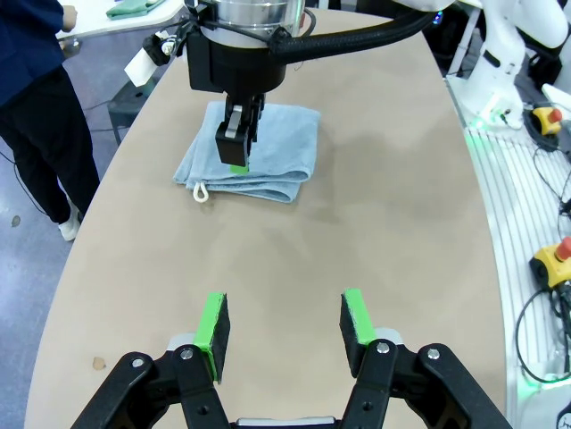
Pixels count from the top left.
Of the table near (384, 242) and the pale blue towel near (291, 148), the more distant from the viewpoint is the pale blue towel.
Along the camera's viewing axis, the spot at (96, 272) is 37.7 cm out.
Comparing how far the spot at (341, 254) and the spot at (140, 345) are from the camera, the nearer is the spot at (140, 345).
